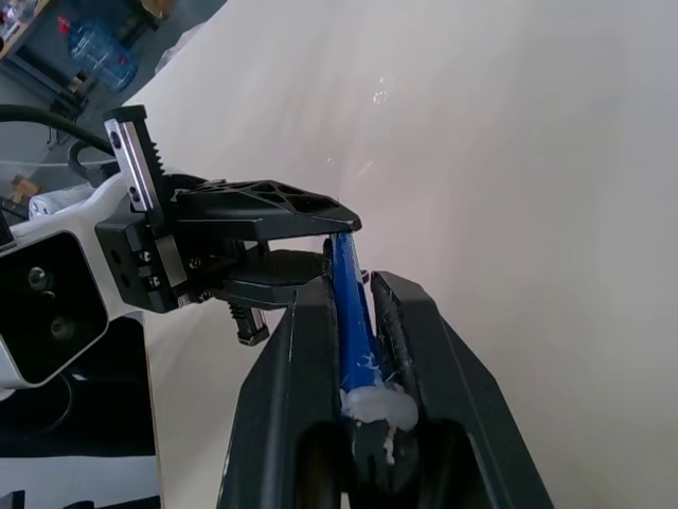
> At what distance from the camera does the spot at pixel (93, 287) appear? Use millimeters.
about 151 mm
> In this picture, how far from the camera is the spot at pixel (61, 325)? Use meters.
about 0.138 m
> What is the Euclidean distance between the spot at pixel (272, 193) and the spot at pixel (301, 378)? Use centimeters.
about 8.3 cm
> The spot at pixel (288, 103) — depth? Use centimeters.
about 35.0 cm
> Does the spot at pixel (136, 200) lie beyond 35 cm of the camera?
nope
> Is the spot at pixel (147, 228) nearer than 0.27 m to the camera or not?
yep
